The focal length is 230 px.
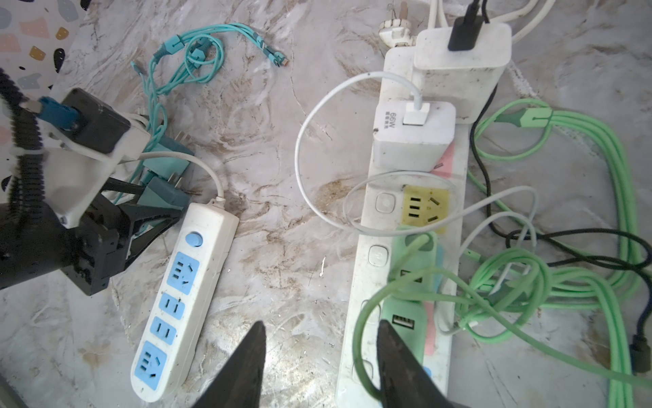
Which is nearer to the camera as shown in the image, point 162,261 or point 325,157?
point 325,157

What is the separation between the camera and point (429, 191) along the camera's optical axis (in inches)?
7.32

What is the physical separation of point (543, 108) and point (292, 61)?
0.259m

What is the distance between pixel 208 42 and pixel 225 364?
39.0cm

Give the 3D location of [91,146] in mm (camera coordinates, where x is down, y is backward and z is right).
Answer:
(-39, -169, -170)

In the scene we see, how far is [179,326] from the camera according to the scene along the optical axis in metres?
0.230

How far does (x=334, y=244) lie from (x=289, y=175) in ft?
0.292

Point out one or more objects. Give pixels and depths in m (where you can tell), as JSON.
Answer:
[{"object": "long power strip", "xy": [370, 293]}, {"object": "white charger", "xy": [413, 141], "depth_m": 0.147}]

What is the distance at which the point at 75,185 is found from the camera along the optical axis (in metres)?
0.180

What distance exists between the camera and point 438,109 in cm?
14.6

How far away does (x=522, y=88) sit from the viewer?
0.688 ft

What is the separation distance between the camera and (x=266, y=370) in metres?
0.227

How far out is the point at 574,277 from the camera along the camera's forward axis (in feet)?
0.479

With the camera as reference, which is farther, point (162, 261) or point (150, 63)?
point (150, 63)

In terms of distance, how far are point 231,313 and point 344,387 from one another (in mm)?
137

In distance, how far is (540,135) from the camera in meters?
0.199

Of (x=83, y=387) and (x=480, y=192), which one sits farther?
(x=83, y=387)

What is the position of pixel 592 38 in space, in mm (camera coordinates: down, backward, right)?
(-135, -201, 239)
